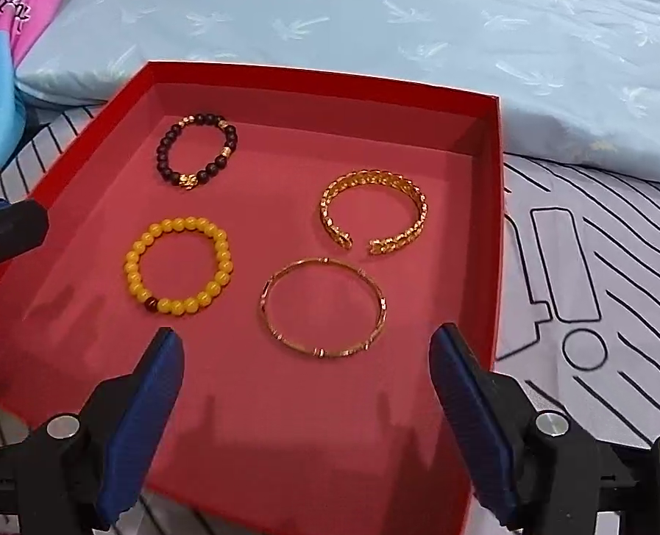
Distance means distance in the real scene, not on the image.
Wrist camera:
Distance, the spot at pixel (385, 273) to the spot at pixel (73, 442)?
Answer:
roughly 0.180 metres
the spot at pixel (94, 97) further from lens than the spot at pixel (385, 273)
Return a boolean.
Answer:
true
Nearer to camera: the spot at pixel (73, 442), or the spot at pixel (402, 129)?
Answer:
the spot at pixel (73, 442)
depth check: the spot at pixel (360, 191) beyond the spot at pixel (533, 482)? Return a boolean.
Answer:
true
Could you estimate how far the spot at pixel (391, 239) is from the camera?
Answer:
roughly 0.234 metres
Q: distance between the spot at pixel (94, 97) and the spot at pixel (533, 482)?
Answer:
roughly 0.384 metres
